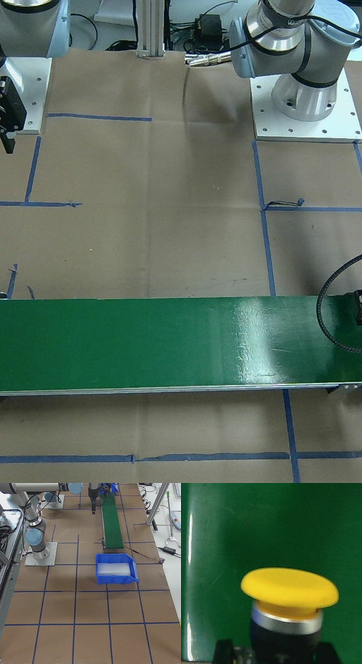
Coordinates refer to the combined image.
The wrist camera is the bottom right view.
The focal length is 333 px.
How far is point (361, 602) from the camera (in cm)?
26.1
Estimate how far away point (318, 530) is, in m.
0.25
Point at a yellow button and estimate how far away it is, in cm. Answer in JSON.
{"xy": [288, 587], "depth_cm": 13.6}
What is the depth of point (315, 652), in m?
0.14
